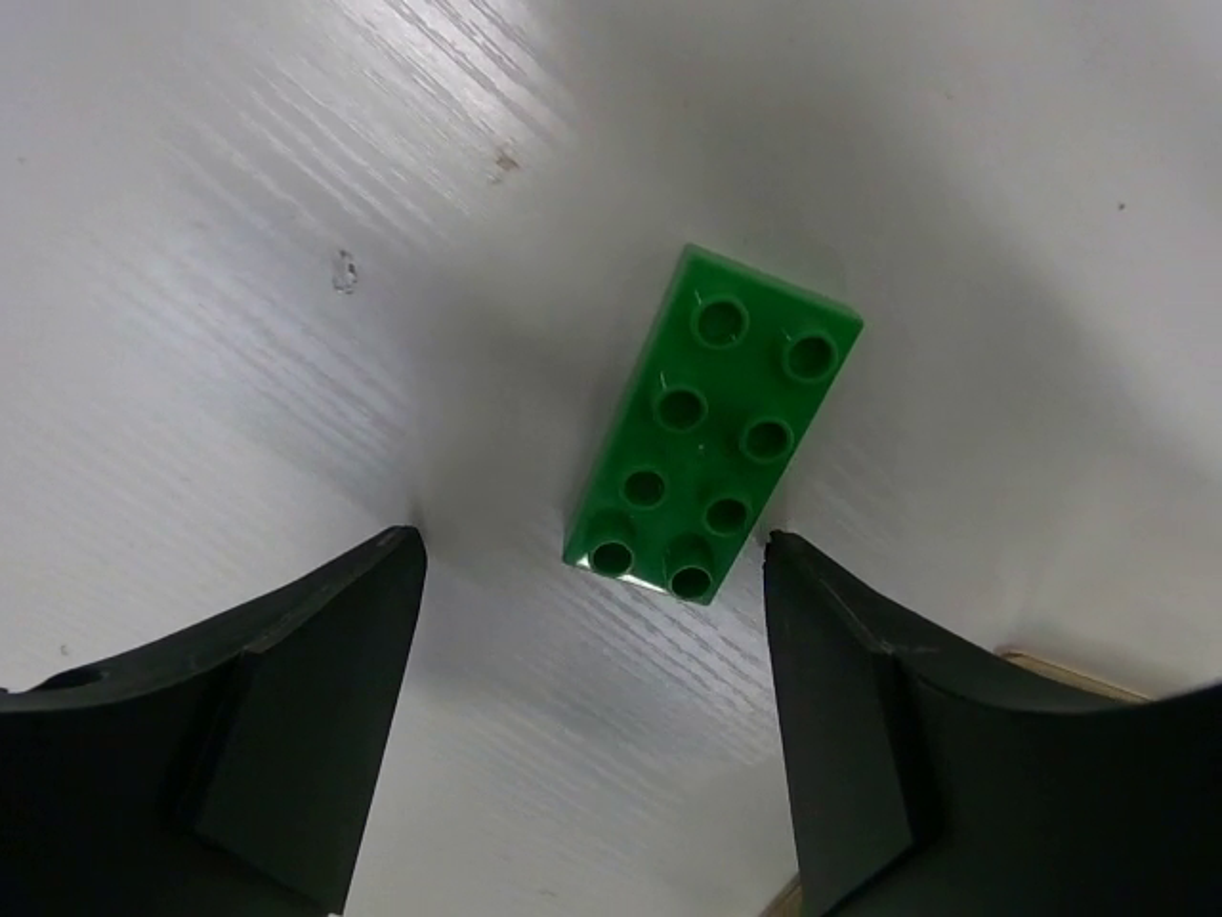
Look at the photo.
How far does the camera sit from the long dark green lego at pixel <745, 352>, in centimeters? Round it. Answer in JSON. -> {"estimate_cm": 13}
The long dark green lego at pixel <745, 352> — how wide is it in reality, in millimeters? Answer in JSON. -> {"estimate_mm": 31}
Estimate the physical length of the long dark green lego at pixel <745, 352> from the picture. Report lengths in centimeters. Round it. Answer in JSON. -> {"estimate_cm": 6}
